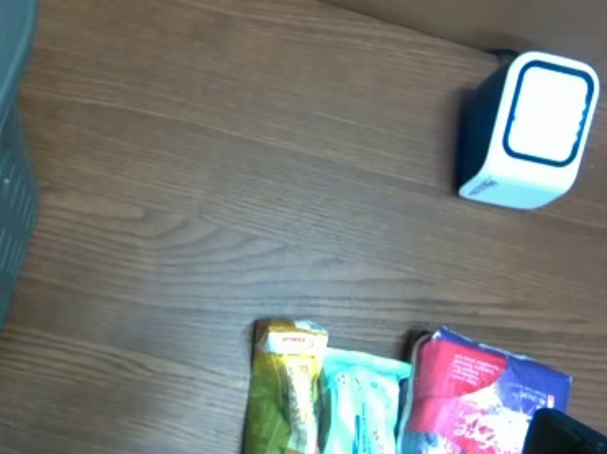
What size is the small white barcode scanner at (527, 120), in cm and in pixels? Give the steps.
Actual span: about 13.6 cm
Endpoints: (507, 205), (544, 53)
Span in the image = sqrt((544 - 507)^2 + (205 - 53)^2) = 156 px
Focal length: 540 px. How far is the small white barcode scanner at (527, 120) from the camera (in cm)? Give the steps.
Distance from the camera = focal length * actual span / span in the image = 540 * 13.6 / 156 = 47.1 cm
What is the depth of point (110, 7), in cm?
50.0
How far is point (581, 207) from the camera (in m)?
0.540
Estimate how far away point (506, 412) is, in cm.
42.7
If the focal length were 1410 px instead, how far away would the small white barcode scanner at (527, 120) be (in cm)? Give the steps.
Distance from the camera = focal length * actual span / span in the image = 1410 * 13.6 / 156 = 122.9 cm
